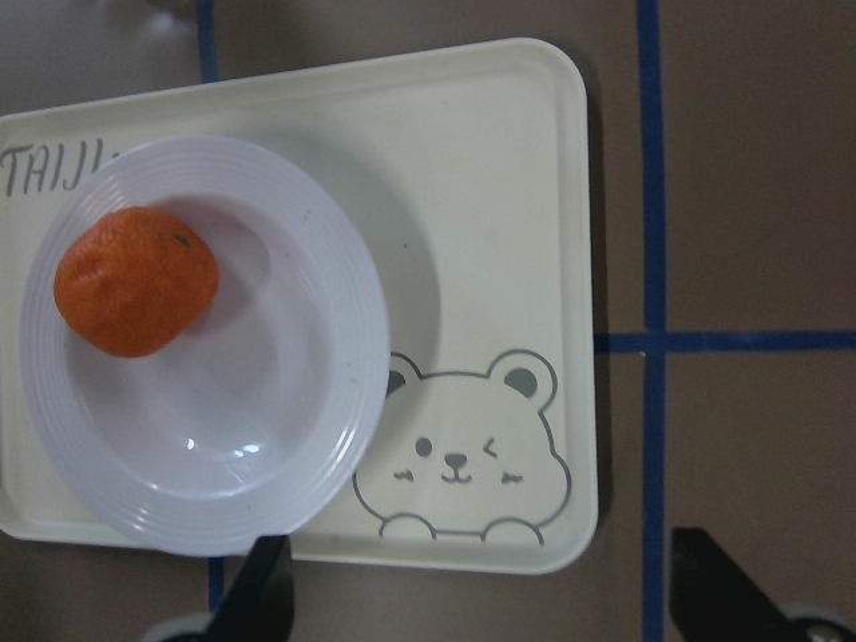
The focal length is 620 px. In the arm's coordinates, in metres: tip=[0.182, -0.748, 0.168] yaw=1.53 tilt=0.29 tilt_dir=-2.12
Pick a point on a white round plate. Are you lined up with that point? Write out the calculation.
White round plate: at (209, 444)
Going straight down, the gripper lands at: (534, 448)
Error right in the image ≈ -0.189 m
Error up in the image ≈ -0.003 m
Image right, in the arm's axes = (cos(yaw), sin(yaw)) = (cos(1.53), sin(1.53)) = (0.041, 0.999)
Image up, in the arm's axes = (-sin(yaw), cos(yaw)) = (-0.999, 0.041)
Move = error right × image right + error up × image up = -0.189 × (0.041, 0.999) + (-0.003) × (-0.999, 0.041) = (-0.005, -0.189) m
New position = tip + move = (0.182, -0.748) + (-0.005, -0.189) = (0.177, -0.937) m
Distance to move = √((-0.005)² + (-0.189)²) = 0.189 m
Lined up (within 0.02 m)? 0.189 ≥ 0.02, so no
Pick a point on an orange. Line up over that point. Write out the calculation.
Orange: at (138, 277)
Going straight down, the gripper lands at: (534, 448)
Error right in the image ≈ -0.186 m
Error up in the image ≈ 0.088 m
Image right, in the arm's axes = (cos(yaw), sin(yaw)) = (cos(1.53), sin(1.53)) = (0.041, 0.999)
Image up, in the arm's axes = (-sin(yaw), cos(yaw)) = (-0.999, 0.041)
Move = error right × image right + error up × image up = -0.186 × (0.041, 0.999) + 0.088 × (-0.999, 0.041) = (-0.096, -0.182) m
New position = tip + move = (0.182, -0.748) + (-0.096, -0.182) = (0.086, -0.930) m
Distance to move = √((-0.096)² + (-0.182)²) = 0.206 m
Lined up to begin with (within 0.02 m)? 0.206 ≥ 0.02, so no
